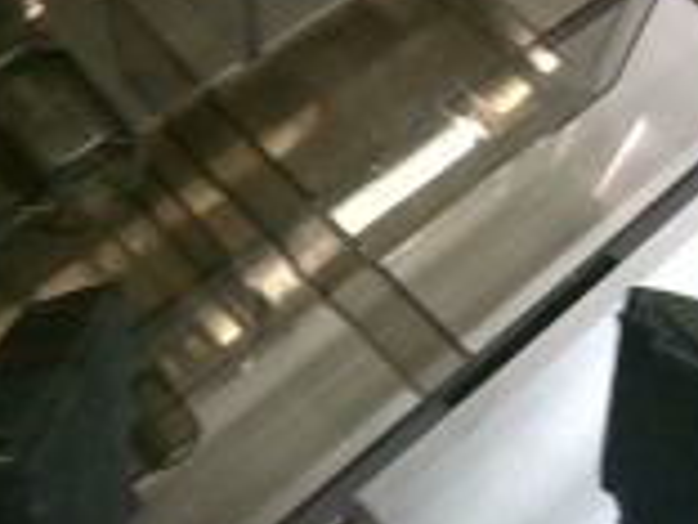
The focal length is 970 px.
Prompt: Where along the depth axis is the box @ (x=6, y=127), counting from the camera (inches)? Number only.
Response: 2.7

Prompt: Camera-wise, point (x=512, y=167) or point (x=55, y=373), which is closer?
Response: point (x=55, y=373)

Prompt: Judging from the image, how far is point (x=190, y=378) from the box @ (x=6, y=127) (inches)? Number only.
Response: 3.0

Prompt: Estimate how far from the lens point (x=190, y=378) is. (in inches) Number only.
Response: 5.6

